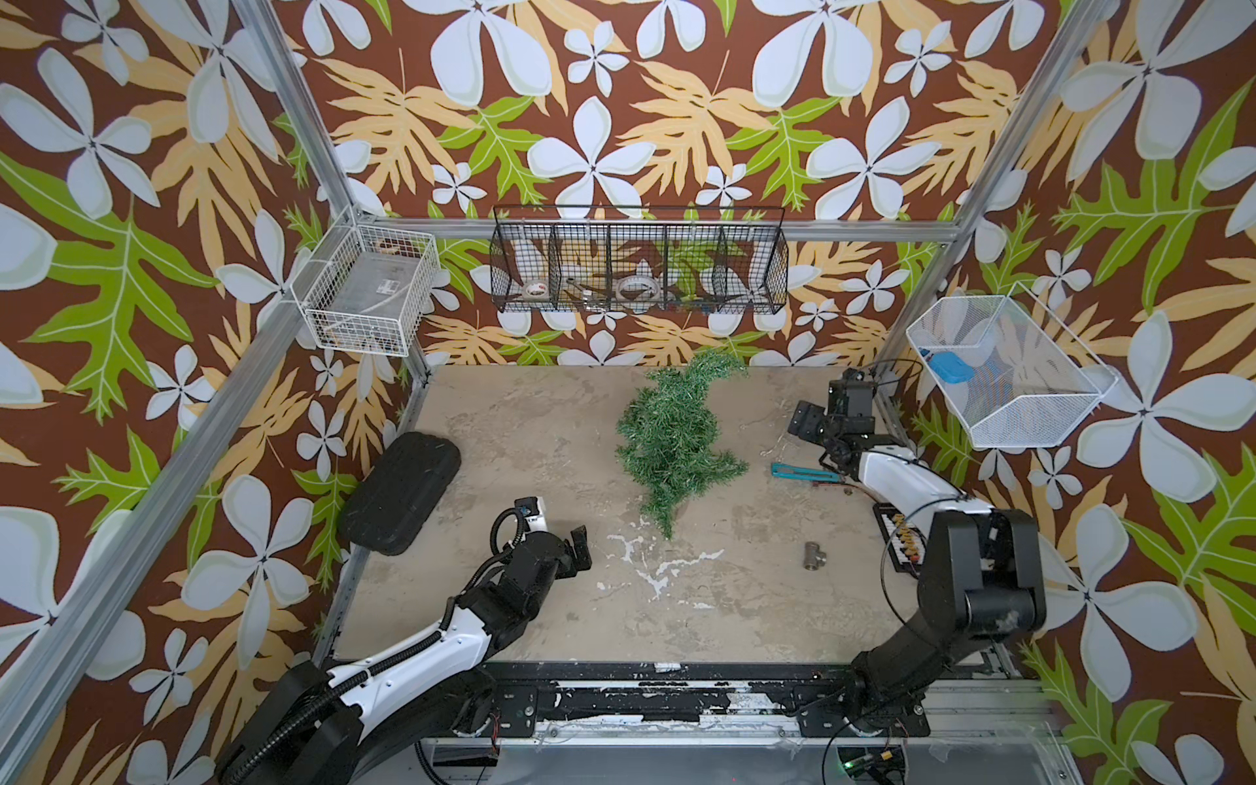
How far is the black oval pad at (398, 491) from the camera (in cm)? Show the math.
Actual size: about 16.4 cm
Opposite edges: (365, 470), (431, 512)
Size in pixels = sqrt((431 - 365)^2 + (512 - 470)^2) = 78 px
Focal length: about 480 px
Depth = focal length * actual size / size in pixels = 480 * 16.4 / 78 = 100.9 cm
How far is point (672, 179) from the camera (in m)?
0.89
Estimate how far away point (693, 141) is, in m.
0.84
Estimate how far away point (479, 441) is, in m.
1.09
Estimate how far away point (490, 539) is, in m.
0.72
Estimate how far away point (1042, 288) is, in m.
0.78
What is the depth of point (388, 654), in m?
0.51
